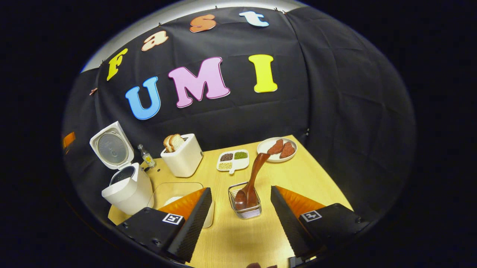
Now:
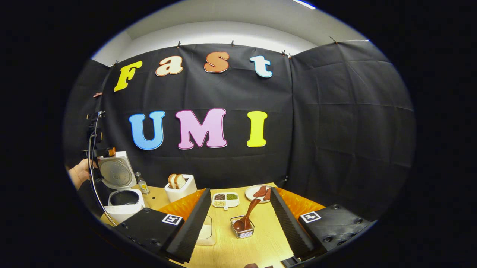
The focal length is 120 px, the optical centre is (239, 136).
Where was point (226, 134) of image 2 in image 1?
[227, 81]
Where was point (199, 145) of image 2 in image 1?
[199, 98]
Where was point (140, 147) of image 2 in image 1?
[140, 118]
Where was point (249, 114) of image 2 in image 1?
[250, 57]
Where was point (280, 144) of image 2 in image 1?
[296, 88]
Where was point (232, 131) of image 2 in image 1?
[233, 77]
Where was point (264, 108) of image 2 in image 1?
[267, 51]
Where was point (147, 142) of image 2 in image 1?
[146, 111]
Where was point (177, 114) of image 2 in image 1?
[170, 74]
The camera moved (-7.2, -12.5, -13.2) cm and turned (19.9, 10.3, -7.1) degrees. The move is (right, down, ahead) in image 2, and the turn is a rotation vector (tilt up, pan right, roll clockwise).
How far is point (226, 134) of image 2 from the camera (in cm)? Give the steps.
Match in image 1: (227, 81)
Lens distortion: too large to triangulate
Estimated depth ≈ 85.2 cm
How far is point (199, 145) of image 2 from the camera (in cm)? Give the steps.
Match in image 1: (199, 98)
Lens distortion: too large to triangulate
Estimated depth ≈ 81.2 cm
